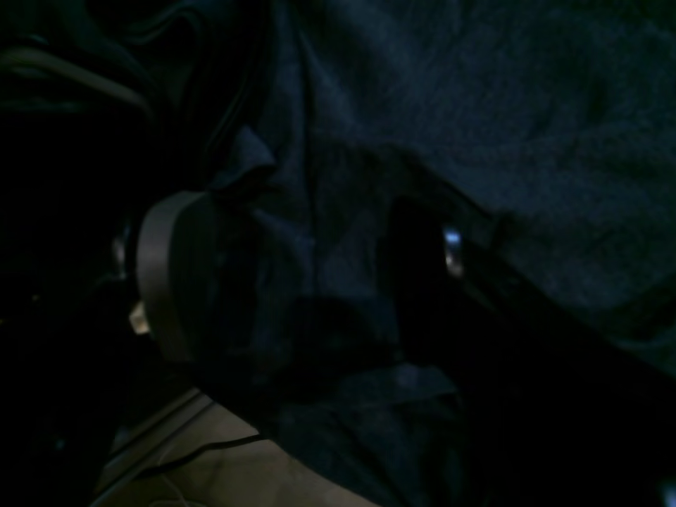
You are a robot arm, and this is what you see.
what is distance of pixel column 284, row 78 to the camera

about 0.163 m

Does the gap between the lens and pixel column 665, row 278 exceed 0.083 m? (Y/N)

Y

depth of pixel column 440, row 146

about 0.155 m

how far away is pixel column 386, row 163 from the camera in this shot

about 0.158 m

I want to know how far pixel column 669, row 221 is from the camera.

about 0.146 m

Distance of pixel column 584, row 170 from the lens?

about 0.149 m

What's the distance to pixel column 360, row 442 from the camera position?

about 0.165 m

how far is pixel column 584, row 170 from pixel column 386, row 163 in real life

about 0.070 m

